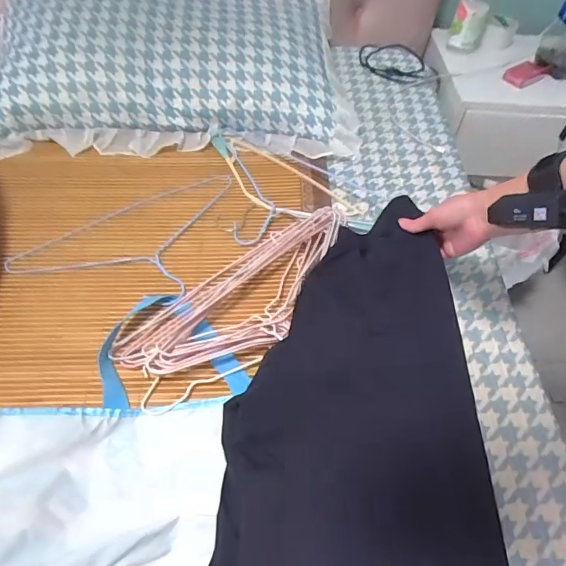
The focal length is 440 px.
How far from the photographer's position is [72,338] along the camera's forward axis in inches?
24.73

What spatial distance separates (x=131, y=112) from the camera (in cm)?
87.1

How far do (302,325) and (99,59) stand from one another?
0.670 m

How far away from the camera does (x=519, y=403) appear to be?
1.848ft

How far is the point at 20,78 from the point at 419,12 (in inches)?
37.21

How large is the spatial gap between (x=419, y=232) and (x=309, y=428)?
0.995ft

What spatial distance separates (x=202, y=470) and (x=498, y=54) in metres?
1.168

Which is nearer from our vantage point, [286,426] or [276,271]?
[286,426]

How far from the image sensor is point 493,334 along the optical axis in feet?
2.095

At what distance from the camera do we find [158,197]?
0.806 metres

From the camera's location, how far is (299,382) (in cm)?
54.8

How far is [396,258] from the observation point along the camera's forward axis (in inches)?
24.08

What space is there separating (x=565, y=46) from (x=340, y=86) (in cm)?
57.7

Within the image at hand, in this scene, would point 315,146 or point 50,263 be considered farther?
point 315,146

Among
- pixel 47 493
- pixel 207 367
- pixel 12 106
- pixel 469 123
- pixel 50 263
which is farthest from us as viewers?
pixel 469 123

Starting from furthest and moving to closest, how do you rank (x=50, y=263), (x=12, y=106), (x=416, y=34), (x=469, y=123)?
(x=416, y=34), (x=469, y=123), (x=12, y=106), (x=50, y=263)

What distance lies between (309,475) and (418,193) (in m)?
0.558

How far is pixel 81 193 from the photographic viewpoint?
797mm

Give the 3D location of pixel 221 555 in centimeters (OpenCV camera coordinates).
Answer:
(-6.3, 28.1, 43.8)

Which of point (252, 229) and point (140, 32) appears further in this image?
point (140, 32)

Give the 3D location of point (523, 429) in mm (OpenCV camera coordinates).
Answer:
(297, 181, 541)

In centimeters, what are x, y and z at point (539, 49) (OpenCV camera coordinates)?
(61.7, -56.0, 110.8)

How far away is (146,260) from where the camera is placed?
70.9 cm
